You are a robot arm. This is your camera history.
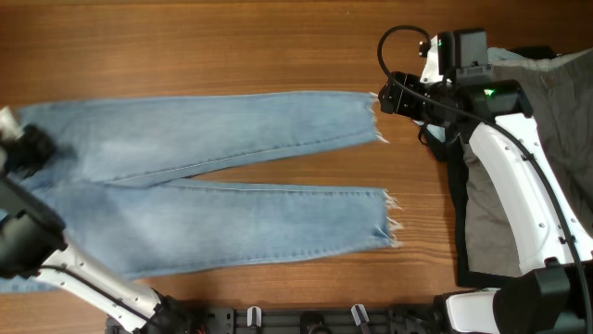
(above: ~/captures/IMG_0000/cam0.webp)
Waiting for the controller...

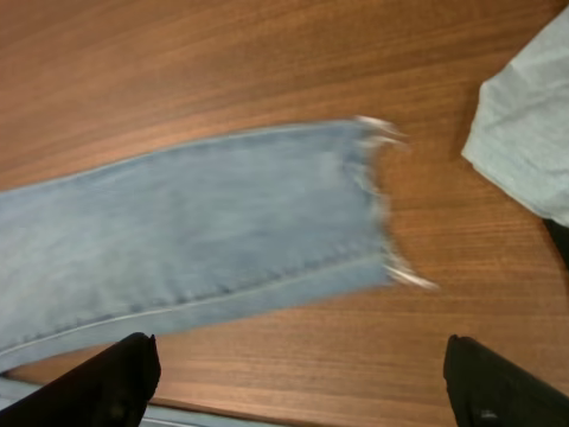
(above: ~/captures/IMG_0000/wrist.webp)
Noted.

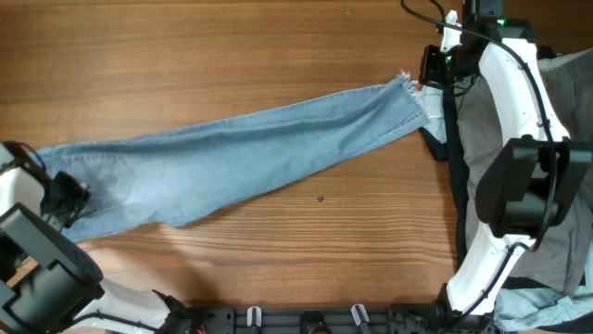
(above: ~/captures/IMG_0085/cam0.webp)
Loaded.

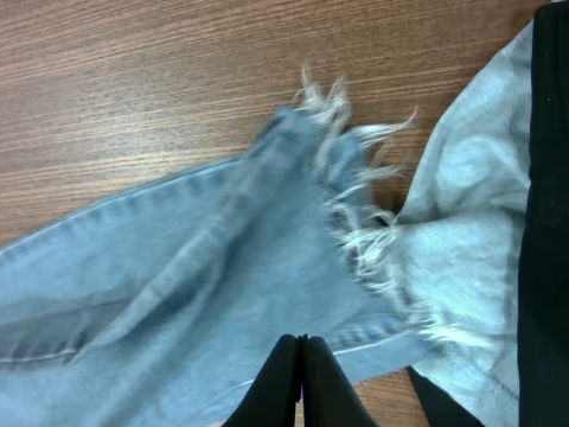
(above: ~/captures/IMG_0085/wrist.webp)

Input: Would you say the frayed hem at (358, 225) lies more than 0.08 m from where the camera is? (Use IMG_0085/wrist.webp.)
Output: Yep
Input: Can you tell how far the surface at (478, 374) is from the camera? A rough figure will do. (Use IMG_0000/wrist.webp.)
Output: 0.08 m
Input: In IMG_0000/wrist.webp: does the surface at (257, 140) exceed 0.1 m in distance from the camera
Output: Yep
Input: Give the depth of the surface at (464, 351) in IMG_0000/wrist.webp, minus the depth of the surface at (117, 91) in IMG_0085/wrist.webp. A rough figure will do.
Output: -0.14 m
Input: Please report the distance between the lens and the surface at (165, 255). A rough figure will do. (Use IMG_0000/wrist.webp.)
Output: 0.35 m
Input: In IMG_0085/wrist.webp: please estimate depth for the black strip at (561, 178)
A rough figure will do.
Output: 0.14 m
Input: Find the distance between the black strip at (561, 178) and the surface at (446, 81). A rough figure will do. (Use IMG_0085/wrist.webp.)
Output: 0.06 m
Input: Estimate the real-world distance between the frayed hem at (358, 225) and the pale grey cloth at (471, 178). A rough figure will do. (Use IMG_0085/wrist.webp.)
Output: 0.06 m
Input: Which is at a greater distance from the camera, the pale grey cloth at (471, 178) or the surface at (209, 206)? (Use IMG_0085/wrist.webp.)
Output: The surface at (209, 206)
